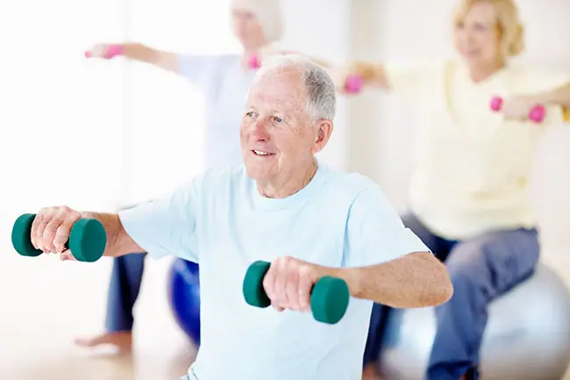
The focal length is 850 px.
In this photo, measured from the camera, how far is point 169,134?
5.58 metres

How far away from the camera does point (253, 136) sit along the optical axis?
154cm

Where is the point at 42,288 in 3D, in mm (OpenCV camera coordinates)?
(-1209, 490, 4234)

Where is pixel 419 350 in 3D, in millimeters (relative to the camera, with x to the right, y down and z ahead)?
(409, 487, 2580)

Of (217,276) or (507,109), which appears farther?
(507,109)

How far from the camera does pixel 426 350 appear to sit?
2.57 meters

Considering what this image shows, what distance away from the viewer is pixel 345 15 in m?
5.77

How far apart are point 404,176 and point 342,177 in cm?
427

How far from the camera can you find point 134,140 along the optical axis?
5.57m

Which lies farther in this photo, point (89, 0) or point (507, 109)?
point (89, 0)

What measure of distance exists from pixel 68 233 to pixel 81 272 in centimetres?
329

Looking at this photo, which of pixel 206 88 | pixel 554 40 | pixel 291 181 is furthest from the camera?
pixel 554 40

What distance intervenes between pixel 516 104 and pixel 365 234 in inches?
49.7

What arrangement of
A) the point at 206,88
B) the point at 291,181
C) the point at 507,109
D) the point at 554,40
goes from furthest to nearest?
the point at 554,40
the point at 206,88
the point at 507,109
the point at 291,181

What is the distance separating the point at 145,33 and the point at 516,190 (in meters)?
3.19

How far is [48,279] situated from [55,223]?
3117 mm

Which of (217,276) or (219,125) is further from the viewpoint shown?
(219,125)

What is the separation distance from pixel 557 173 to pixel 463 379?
2822 mm

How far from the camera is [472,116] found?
9.59ft

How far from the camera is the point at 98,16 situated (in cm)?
532

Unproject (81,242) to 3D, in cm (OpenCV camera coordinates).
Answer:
(-33, 9, 138)

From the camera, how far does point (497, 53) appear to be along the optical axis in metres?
2.96

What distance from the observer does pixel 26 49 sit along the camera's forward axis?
200 inches
